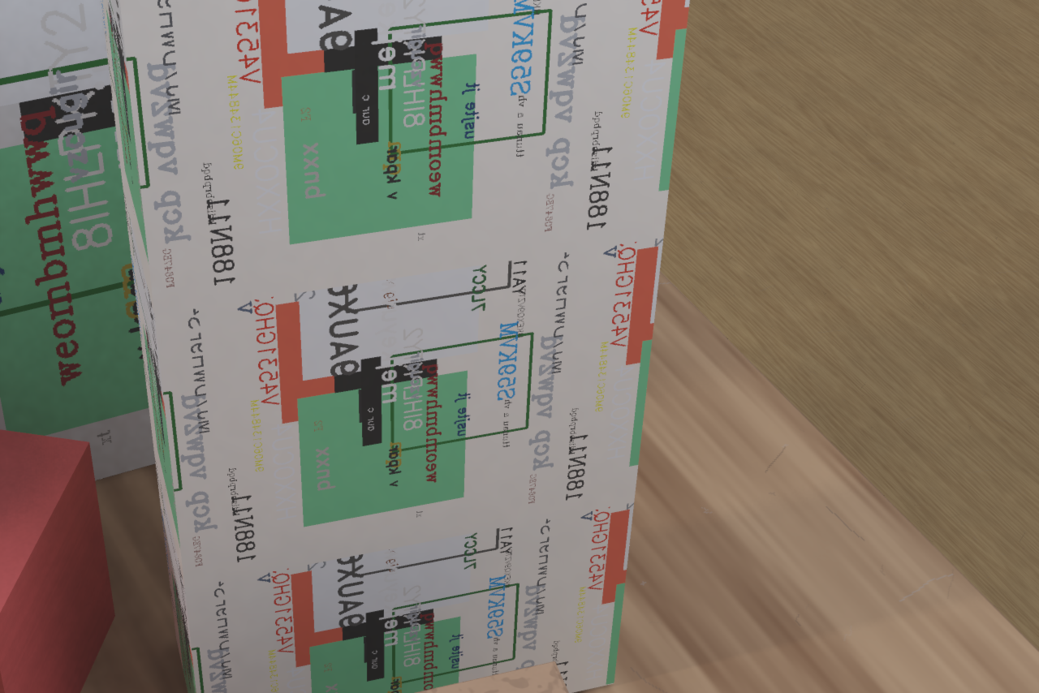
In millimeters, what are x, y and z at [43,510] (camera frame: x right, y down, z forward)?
(-91, 31, 341)

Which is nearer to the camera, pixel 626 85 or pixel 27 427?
pixel 626 85

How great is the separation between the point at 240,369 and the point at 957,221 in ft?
6.453

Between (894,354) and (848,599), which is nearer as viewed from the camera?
(848,599)

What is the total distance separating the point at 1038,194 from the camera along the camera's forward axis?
2.223 meters

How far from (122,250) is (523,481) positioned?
0.111 meters

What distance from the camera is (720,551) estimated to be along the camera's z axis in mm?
411

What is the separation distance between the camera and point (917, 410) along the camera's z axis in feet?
6.205

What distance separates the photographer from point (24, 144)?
36.0 cm

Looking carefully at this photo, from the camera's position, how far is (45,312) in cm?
38.6

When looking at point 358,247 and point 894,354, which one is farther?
point 894,354

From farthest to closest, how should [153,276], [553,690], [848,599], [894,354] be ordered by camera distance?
[894,354] > [848,599] > [553,690] > [153,276]

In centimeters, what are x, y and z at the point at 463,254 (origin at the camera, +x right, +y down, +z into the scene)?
(-0.9, -1.5, 29.5)

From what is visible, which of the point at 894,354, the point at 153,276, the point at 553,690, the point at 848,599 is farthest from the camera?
the point at 894,354

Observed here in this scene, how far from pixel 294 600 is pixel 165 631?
0.210 feet

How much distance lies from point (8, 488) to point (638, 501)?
0.149m

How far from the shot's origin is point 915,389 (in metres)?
1.917

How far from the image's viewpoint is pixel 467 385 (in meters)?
0.313

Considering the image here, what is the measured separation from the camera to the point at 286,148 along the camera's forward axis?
0.272 m

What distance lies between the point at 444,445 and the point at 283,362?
0.037m

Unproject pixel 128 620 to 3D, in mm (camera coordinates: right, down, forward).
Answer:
(-84, 59, 388)

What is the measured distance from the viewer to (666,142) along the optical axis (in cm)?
29.3

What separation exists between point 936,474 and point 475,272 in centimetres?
158.2
